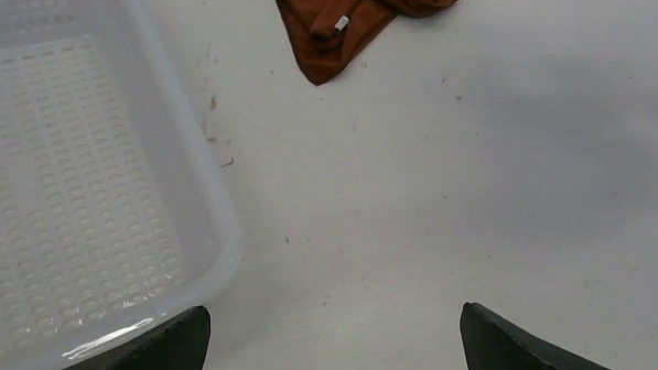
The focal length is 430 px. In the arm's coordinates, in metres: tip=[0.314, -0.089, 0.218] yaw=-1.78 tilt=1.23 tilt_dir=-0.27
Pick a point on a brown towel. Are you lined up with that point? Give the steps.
Brown towel: pixel (332, 20)
Where the gripper would land if it went straight down: (301, 368)
Gap right in the picture ≈ 0.013 m
Gap up in the picture ≈ 0.341 m
Picture right, in the arm's axes = (cos(yaw), sin(yaw)) = (cos(-1.78), sin(-1.78)) = (-0.208, -0.978)
Picture up, in the arm's axes = (-sin(yaw), cos(yaw)) = (0.978, -0.208)
Move = gap right × picture right + gap up × picture up = 0.013 × (-0.208, -0.978) + 0.341 × (0.978, -0.208) = (0.331, -0.084) m
Goal = tip + move = (0.314, -0.089) + (0.331, -0.084) = (0.645, -0.173) m
Length of the move = √(0.331² + (-0.084)²) = 0.341 m
Lined up (within 0.02 m)? 0.341 ≥ 0.02, so no
